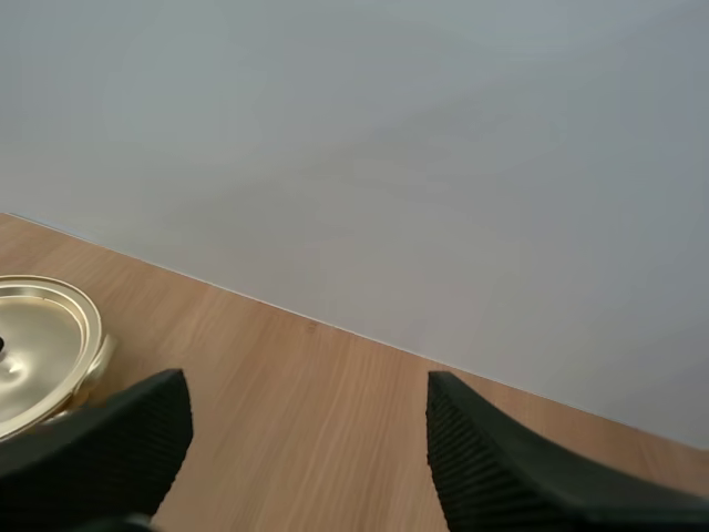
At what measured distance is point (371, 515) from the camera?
0.36 meters

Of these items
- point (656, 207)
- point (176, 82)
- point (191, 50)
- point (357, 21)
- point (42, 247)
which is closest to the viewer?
point (357, 21)

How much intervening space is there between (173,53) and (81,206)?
0.26 m

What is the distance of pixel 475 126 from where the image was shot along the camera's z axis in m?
0.31

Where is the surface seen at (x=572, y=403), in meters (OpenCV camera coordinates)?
(0.241, 0.150, 0.478)

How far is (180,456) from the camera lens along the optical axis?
0.11 metres

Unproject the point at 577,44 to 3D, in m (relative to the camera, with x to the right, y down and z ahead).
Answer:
(0.136, -0.139, 0.261)

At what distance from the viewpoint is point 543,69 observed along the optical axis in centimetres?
27.6

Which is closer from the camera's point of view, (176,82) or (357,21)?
(357,21)

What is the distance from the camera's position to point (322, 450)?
400 mm

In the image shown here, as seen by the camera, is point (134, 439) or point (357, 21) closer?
point (134, 439)

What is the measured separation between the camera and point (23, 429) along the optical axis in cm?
30.4

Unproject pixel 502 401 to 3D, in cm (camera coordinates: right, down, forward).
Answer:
(16.0, 14.5, 47.1)

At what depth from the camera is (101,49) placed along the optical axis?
0.36 metres

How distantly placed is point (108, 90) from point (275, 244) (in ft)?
0.67

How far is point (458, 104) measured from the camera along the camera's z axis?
305 mm

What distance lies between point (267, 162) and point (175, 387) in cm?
30.5

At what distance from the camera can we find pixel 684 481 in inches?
17.21

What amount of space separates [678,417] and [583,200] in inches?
11.46

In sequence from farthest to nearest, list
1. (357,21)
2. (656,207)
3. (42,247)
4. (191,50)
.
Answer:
(42,247) → (191,50) → (656,207) → (357,21)

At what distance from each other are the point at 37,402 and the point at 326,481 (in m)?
0.24

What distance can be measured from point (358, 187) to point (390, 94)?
86 mm

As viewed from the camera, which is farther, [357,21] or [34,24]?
[34,24]
